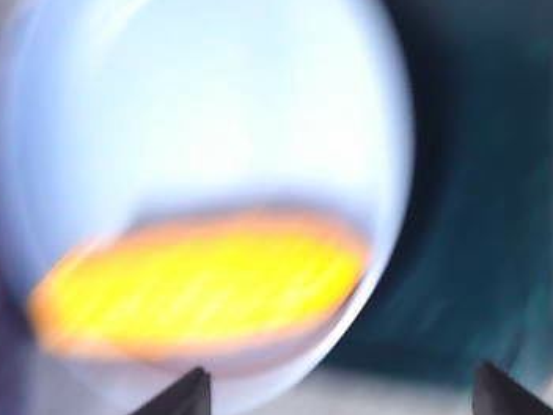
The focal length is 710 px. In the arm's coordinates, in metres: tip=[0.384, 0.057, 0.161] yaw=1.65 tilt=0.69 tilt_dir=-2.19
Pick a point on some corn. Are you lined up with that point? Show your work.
Corn: pixel (203, 283)
Going straight down, the gripper lands at: (550, 327)
Error right in the picture ≈ -0.107 m
Error up in the picture ≈ 0.013 m
Picture right, in the arm's axes = (cos(yaw), sin(yaw)) = (cos(1.65), sin(1.65)) = (-0.079, 0.997)
Picture up, in the arm's axes = (-sin(yaw), cos(yaw)) = (-0.997, -0.079)
Move = error right × picture right + error up × picture up = -0.107 × (-0.079, 0.997) + 0.013 × (-0.997, -0.079) = (-0.005, -0.108) m
New position = tip + move = (0.384, 0.057) + (-0.005, -0.108) = (0.379, -0.051) m
Distance to move = √((-0.005)² + (-0.108)²) = 0.108 m
Lined up (within 0.02 m)? 0.108 ≥ 0.02, so no
